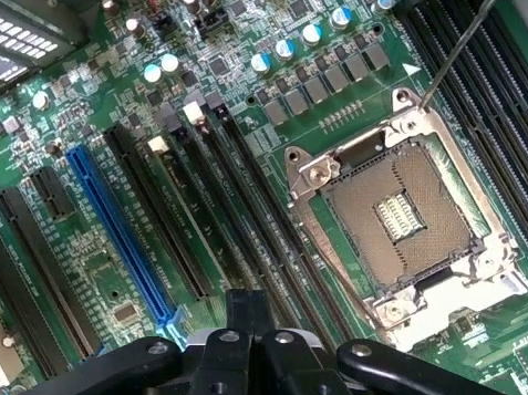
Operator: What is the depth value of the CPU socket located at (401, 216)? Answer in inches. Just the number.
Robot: 7.9
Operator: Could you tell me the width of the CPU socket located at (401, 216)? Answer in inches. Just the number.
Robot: 3.1
